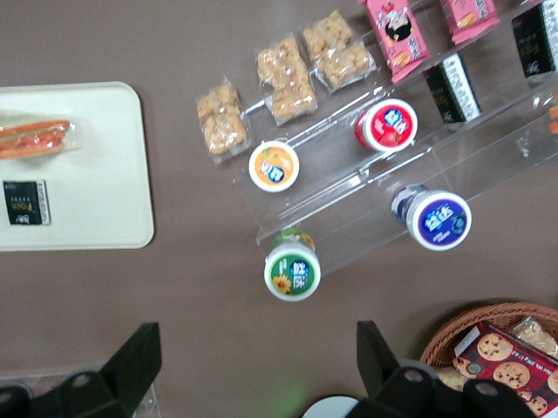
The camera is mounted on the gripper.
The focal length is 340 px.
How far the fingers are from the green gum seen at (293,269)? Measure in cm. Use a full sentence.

The gap from the gripper tips to the green gum seen at (293,269) is around 17.0 centimetres.

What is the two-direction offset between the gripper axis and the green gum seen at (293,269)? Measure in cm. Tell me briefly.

It's 1.9 centimetres right and 2.6 centimetres down.

